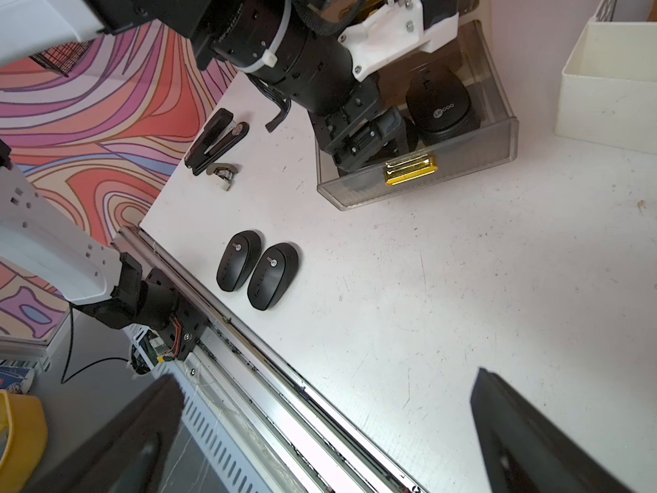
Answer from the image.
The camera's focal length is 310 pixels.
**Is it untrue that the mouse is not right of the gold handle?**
No.

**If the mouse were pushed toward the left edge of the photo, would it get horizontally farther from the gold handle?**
Yes.

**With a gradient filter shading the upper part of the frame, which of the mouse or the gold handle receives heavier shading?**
The gold handle.

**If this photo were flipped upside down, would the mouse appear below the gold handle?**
No.

